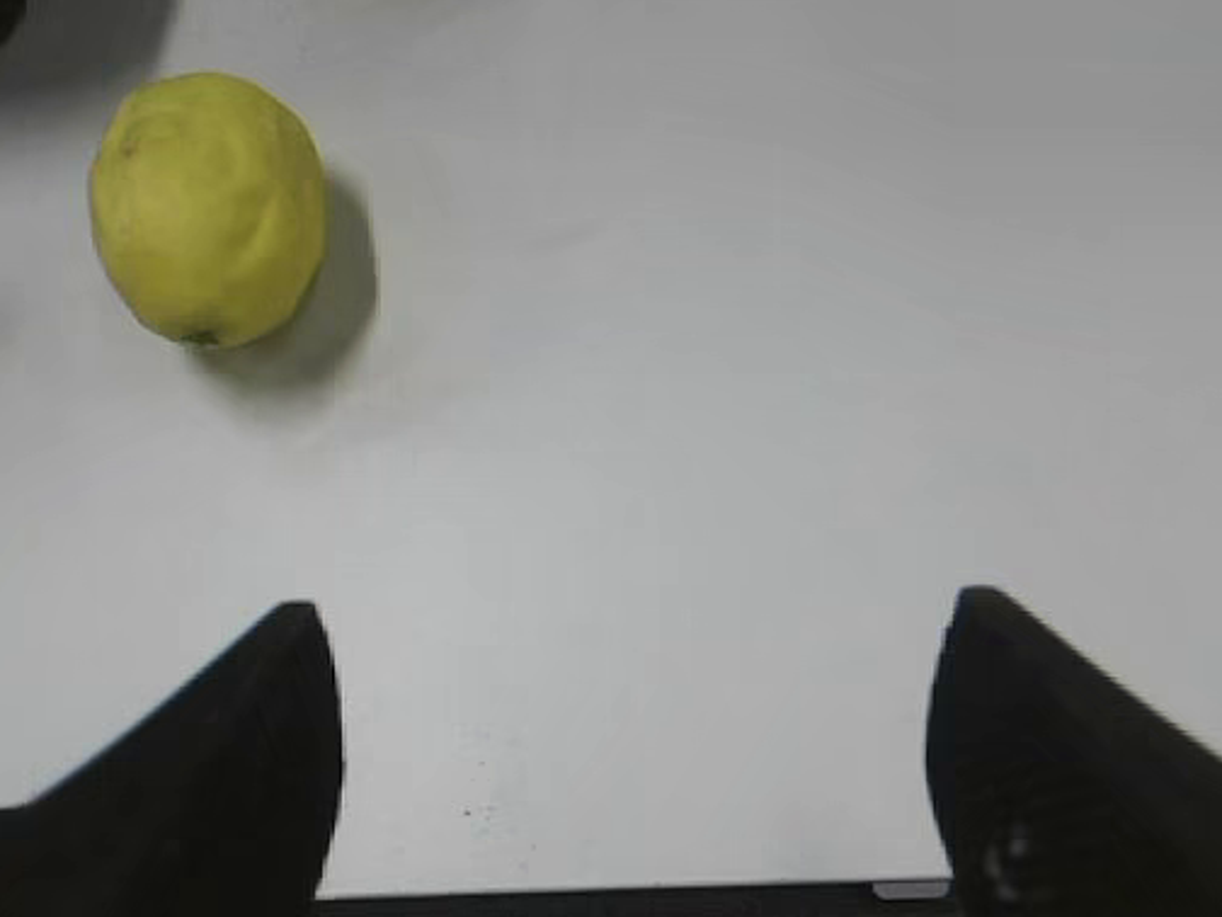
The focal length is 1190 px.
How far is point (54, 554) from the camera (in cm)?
36.8
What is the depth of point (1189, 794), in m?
0.084
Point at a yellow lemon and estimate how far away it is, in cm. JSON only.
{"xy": [212, 204], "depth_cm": 33.4}
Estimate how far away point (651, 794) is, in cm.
31.7
